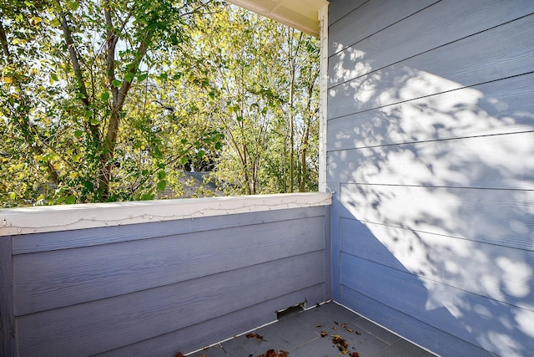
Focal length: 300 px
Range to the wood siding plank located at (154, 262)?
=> 1.57 m or so.
